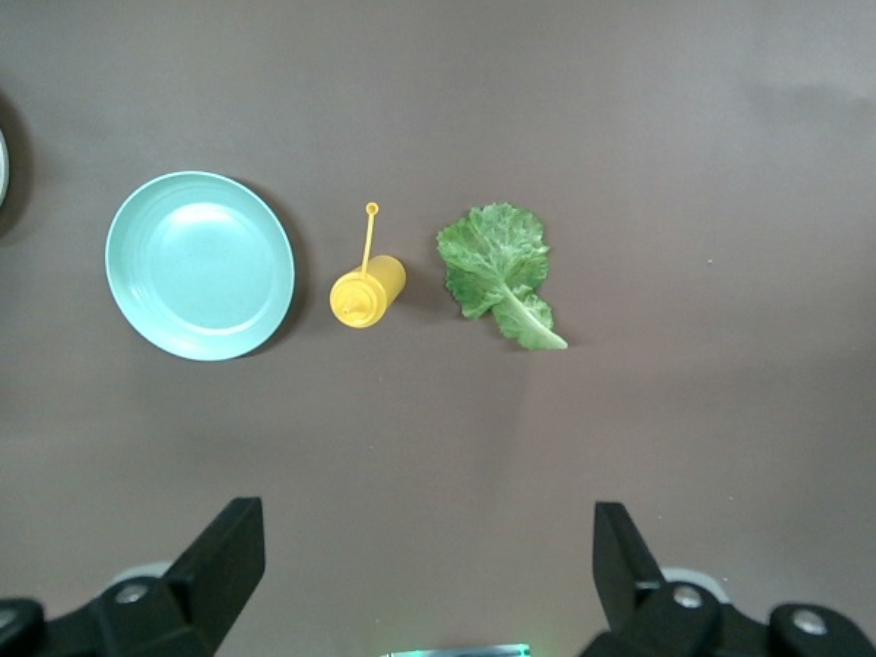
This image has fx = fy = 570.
**In the eye-in-hand camera, how far vertically is the yellow squeeze bottle from the gripper's approach line, in m? Return JSON. Positive means up.**
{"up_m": 0.038}

**The green lettuce leaf: does the gripper go up or down in its camera picture to point straight at it? Return JSON.**
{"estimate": "up"}

**To center the gripper on the yellow squeeze bottle, go left or right? Return JSON.**
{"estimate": "left"}

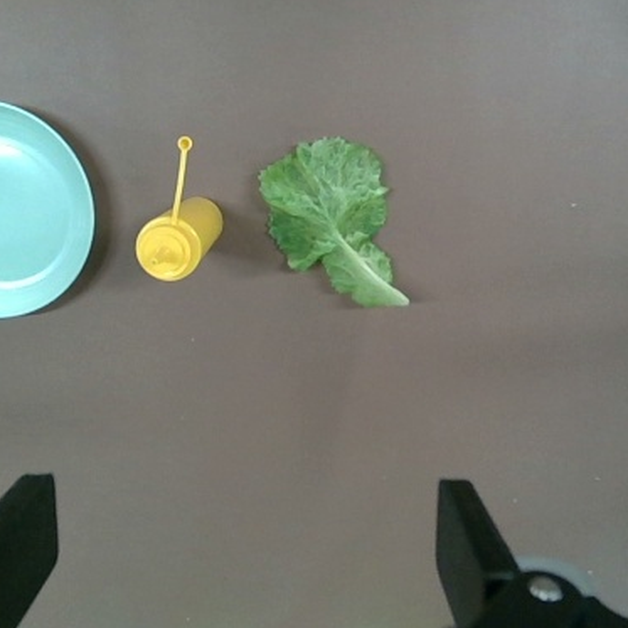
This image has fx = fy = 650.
**In the eye-in-hand camera, how far vertically is the green lettuce leaf from the gripper's approach line, in m? Return JSON. Use signs: + is up.**
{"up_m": 0.069}

**The yellow squeeze bottle: does the gripper go up or down in its camera picture to point straight at it? Return JSON.**
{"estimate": "up"}

**To center the gripper on the yellow squeeze bottle, go left or right? Return JSON.**
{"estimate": "left"}

